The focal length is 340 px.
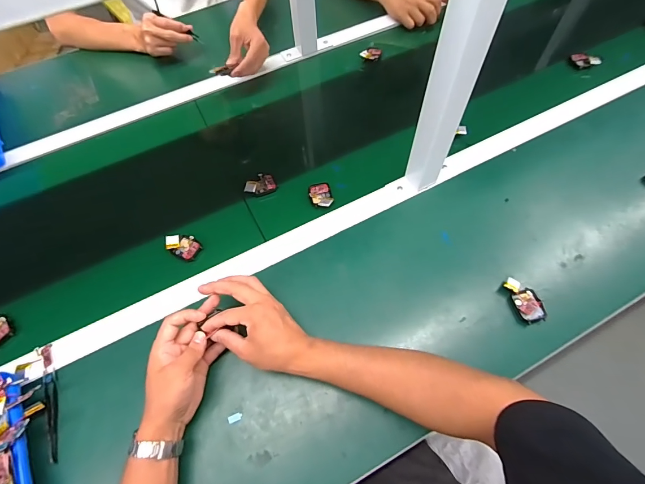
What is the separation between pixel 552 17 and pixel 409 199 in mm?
1336

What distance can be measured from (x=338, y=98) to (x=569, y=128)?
2.048 feet

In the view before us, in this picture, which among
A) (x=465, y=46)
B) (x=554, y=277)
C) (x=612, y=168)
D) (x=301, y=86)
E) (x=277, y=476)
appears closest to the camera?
(x=465, y=46)

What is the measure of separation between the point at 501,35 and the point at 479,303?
1621 mm

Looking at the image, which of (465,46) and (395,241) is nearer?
(465,46)

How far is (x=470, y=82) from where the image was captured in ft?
1.34

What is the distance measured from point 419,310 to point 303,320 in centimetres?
16.6

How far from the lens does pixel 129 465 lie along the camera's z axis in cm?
35.9

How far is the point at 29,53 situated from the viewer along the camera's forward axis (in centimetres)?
177.3

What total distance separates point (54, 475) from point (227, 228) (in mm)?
374

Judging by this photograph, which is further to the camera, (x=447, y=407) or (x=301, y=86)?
(x=301, y=86)

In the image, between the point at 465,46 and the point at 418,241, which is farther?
the point at 418,241

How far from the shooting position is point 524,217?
53.0 cm

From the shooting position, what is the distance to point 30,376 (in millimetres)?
452

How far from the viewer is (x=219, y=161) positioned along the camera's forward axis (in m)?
1.20

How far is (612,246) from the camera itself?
0.51m

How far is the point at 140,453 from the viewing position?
360 millimetres

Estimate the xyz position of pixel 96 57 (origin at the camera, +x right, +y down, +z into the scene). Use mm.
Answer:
(-585, -477, 876)

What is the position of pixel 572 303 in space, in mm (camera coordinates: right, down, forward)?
(351, 87, 475)

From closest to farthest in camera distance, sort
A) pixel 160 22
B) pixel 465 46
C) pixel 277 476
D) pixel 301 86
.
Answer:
1. pixel 465 46
2. pixel 277 476
3. pixel 160 22
4. pixel 301 86

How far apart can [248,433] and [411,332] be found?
24.6 centimetres

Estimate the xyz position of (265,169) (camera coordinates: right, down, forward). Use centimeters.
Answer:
(-20.5, -26.2, 122.4)

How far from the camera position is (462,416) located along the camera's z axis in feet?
1.16
